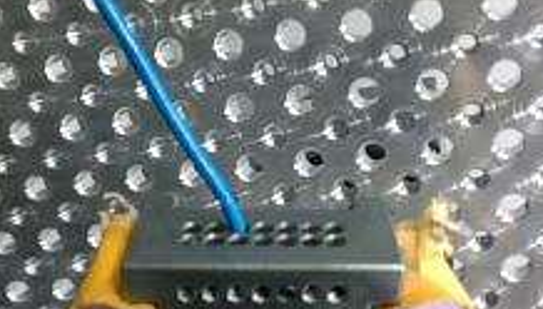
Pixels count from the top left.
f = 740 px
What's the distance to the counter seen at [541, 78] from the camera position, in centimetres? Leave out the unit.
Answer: 21.2
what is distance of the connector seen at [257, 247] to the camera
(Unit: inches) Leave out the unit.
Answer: 4.6
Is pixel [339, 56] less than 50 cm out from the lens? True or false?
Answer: True
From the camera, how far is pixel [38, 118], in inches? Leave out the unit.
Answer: 10.0
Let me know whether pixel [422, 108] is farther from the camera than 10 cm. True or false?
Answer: True
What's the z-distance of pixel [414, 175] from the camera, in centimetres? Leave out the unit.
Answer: 22.9
